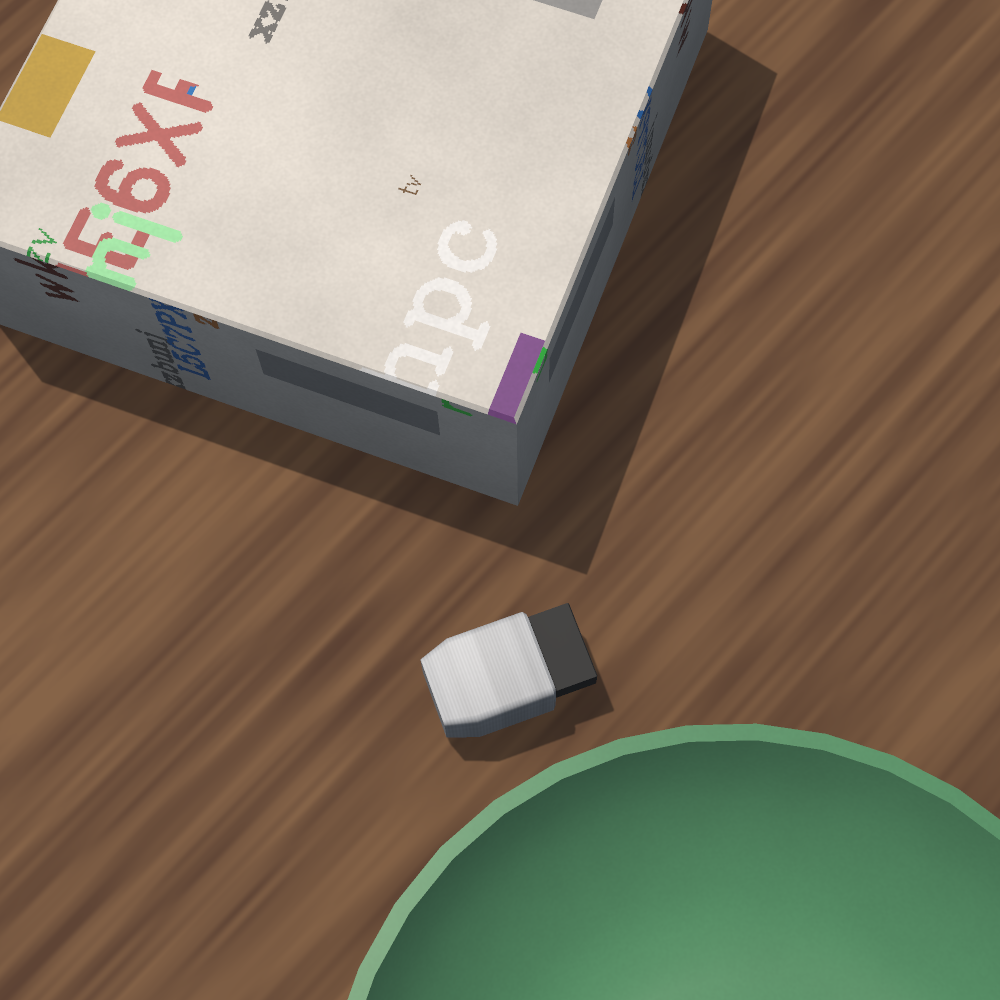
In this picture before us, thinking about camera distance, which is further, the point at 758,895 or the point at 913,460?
the point at 913,460

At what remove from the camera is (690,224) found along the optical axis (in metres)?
0.402

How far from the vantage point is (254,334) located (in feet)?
1.137

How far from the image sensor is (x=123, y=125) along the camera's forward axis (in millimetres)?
361

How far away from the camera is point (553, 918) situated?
342 mm

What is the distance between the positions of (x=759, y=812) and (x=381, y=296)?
0.384 feet

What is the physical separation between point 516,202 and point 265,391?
63 mm

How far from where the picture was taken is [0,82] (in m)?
0.417

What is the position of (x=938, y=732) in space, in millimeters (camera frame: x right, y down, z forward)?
(85, 45, 363)

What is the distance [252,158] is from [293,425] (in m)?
0.057

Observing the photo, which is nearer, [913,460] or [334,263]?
[334,263]

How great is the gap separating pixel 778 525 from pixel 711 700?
0.039 m

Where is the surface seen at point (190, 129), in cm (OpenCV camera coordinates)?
(-5.9, -7.1, 36.1)

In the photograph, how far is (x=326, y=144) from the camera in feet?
1.178

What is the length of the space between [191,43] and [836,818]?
0.629 feet

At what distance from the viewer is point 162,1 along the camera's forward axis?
1.216ft

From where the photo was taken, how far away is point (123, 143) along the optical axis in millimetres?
360

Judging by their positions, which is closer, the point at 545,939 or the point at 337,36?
the point at 545,939

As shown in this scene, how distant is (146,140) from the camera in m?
0.360

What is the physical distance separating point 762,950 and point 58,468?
0.555 ft

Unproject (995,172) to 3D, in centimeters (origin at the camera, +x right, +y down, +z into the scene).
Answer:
(10.7, -7.0, 40.5)
